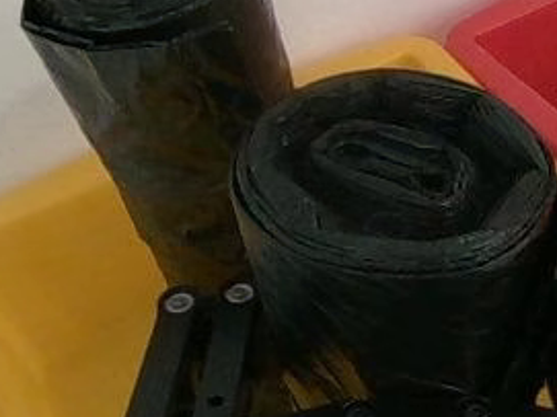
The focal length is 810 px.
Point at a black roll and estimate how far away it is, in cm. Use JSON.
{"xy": [151, 23], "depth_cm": 14.5}
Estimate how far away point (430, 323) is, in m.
0.121
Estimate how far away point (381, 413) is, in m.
0.118
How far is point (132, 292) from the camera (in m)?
0.290
